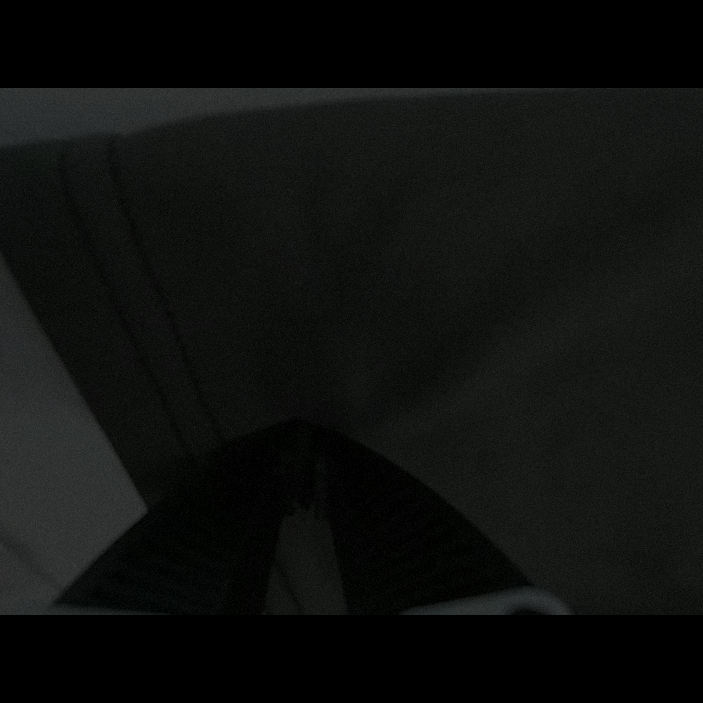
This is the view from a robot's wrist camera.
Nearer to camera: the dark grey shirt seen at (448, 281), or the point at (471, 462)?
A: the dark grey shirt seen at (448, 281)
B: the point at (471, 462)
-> A
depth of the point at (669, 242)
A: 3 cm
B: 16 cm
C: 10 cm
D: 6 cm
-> C
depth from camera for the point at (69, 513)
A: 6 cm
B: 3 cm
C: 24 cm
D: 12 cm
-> D
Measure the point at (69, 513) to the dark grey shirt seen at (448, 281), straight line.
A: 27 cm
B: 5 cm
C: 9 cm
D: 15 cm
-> C
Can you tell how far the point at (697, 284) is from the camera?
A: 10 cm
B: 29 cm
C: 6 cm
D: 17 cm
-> A
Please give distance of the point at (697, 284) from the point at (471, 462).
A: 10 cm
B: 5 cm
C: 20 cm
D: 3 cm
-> B
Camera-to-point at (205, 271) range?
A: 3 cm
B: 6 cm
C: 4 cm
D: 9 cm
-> D
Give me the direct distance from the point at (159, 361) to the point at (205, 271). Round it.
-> 2 cm
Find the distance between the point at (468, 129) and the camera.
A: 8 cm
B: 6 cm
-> A
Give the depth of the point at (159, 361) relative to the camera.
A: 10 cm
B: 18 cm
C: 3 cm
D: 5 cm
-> A
